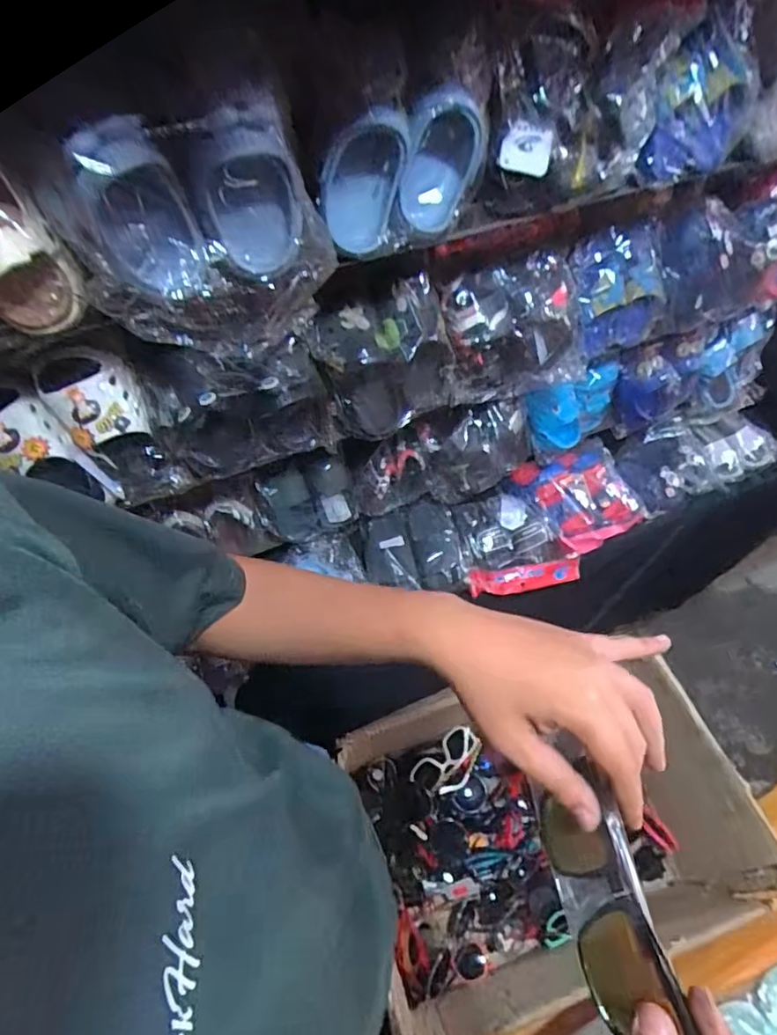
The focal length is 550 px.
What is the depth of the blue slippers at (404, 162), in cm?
50.3
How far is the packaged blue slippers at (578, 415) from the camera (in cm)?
97.2
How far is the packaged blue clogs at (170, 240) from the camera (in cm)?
45.8
